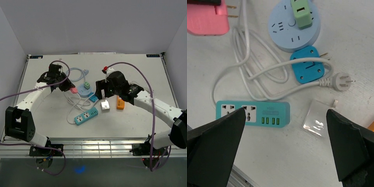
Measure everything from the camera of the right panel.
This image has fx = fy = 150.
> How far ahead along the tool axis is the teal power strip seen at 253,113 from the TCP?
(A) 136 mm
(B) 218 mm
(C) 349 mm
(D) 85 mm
D
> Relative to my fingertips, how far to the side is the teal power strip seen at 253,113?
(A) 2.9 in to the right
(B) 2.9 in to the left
B
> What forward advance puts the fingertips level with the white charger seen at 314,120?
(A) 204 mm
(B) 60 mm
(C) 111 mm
B
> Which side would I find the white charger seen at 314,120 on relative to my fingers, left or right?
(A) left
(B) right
B
